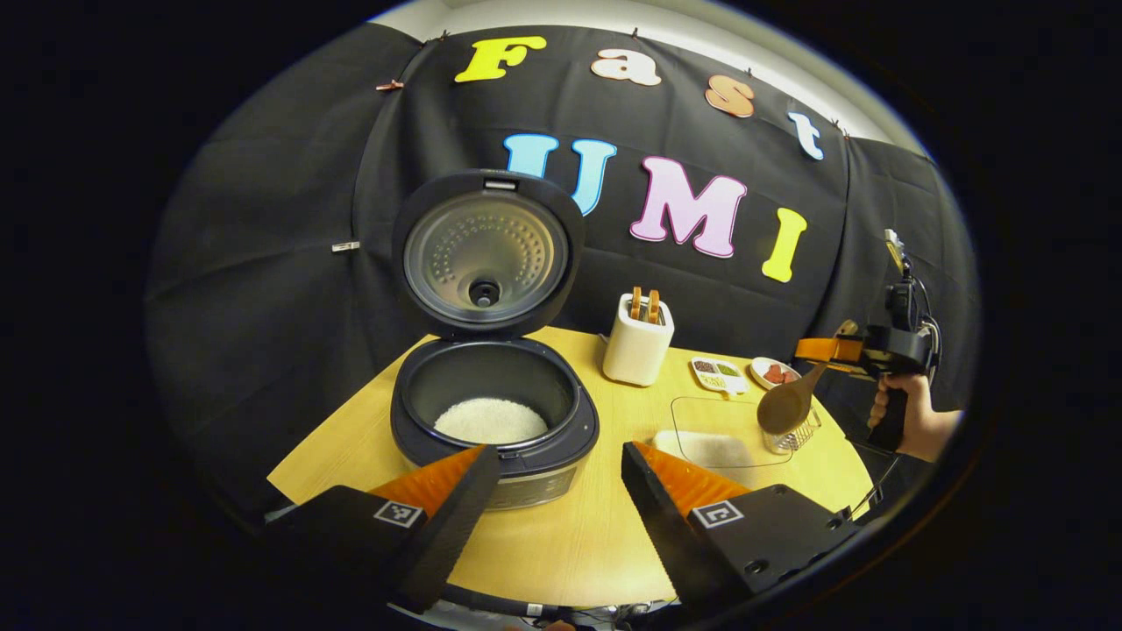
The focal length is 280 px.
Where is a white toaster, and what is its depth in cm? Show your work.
Location: (637, 342)
Edges: (611, 333), (668, 349)
Apparent size = √((668 - 611)² + (349 - 333)²) = 59 px
Physical size ≈ 12.7 cm
Distance = focal length × physical size / apparent size = 280 × 12.7 / 59 = 60.3 cm
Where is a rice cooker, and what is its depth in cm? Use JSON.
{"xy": [492, 438], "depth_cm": 33.9}
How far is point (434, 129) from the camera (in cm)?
63.6
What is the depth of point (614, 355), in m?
0.594
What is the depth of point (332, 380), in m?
0.677
